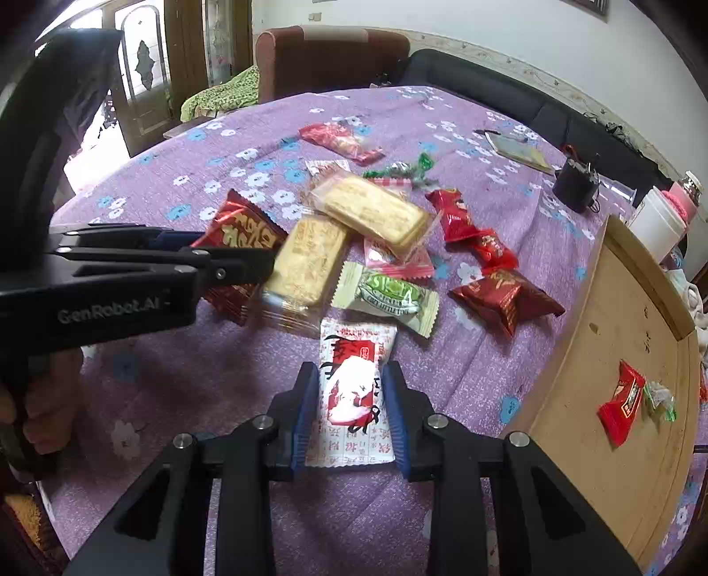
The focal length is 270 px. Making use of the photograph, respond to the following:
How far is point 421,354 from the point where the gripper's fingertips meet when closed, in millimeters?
37

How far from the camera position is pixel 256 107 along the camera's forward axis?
1.068 ft

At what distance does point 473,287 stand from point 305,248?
4.17 inches

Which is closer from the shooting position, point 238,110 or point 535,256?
point 535,256

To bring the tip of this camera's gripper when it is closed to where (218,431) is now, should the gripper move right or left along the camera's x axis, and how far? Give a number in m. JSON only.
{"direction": "left", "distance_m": 0.064}

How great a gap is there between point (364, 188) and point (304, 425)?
14.6cm

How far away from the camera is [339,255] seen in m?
0.163

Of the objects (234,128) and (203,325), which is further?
(234,128)

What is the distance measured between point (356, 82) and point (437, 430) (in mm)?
1675

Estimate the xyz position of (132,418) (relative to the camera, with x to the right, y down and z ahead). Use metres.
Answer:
(-0.118, 0.064, 0.099)

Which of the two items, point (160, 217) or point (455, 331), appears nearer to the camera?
point (455, 331)

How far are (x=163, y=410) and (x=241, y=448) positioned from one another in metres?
0.080

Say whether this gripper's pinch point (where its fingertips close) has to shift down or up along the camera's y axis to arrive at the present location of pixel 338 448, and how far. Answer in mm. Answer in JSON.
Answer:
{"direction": "down", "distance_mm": 25}

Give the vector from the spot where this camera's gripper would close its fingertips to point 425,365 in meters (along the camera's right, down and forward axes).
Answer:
(0.037, -0.001, 0.006)

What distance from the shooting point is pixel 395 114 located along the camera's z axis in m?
0.349

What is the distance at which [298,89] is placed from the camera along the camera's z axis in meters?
1.047

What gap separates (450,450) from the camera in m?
0.063

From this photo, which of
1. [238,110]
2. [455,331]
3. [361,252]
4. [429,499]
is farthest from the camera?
[238,110]

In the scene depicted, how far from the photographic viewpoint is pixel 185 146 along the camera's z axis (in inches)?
10.21

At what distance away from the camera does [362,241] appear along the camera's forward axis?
0.593 feet

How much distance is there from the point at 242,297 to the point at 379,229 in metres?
0.088

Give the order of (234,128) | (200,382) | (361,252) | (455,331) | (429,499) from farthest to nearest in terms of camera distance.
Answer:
(234,128)
(361,252)
(455,331)
(200,382)
(429,499)

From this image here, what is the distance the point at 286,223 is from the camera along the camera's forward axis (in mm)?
188

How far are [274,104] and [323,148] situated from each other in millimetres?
184

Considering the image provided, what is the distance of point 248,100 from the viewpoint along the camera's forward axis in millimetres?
1327

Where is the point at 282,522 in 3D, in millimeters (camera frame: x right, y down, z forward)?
(-30, 98, 86)

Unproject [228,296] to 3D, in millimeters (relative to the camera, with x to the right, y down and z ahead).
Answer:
(-65, -1, 134)
